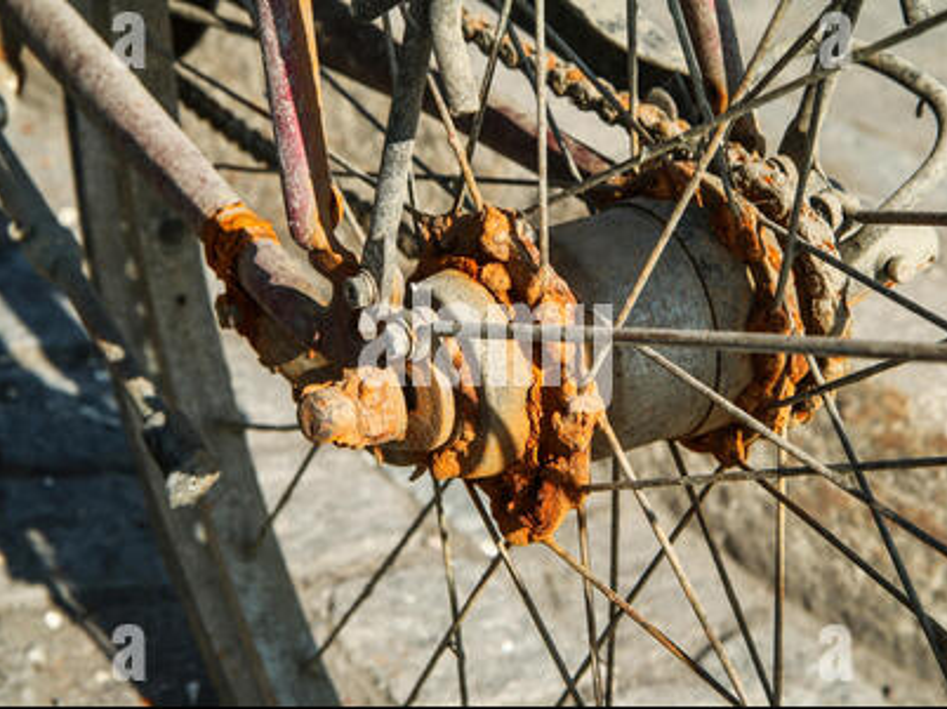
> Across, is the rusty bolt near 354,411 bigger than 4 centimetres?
no
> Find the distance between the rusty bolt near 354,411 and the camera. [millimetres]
about 453 millimetres
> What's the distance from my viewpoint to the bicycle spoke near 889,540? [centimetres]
about 50.1 centimetres
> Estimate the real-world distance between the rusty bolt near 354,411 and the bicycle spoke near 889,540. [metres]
about 0.139 metres
